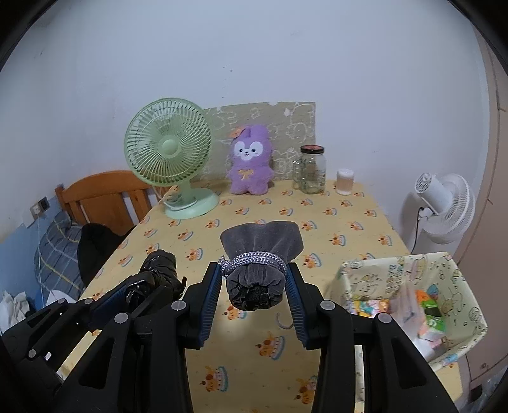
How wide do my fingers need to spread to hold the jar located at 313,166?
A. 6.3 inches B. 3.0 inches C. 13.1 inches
B
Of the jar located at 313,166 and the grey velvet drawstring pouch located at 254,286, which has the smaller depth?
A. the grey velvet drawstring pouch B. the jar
A
